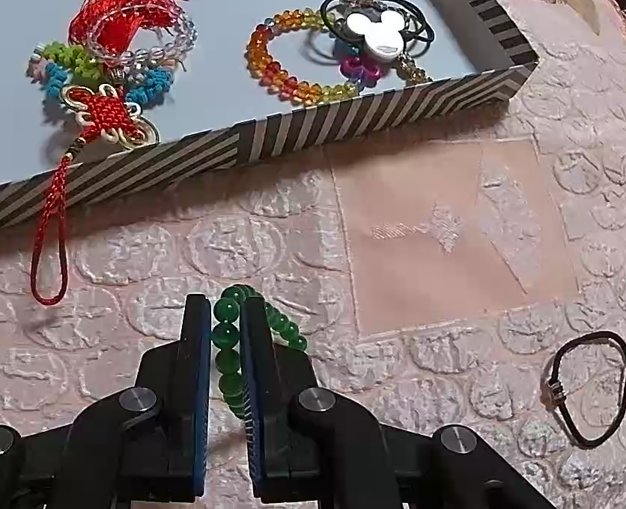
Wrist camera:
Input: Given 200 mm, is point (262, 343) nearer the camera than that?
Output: yes
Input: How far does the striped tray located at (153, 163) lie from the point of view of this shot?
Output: From the lens, the striped tray located at (153, 163) is about 17.3 cm away.
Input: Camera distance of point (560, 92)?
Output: Relative to the camera, point (560, 92) sits at a depth of 27.5 cm.
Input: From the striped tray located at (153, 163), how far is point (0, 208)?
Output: Going straight from the striped tray located at (153, 163) to point (0, 208) covers 6.9 cm.
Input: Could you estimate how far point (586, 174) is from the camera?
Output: Point (586, 174) appears at a camera distance of 25.4 cm.
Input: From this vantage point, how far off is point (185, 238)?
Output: In this image, the depth of point (185, 238) is roughly 19.3 cm.
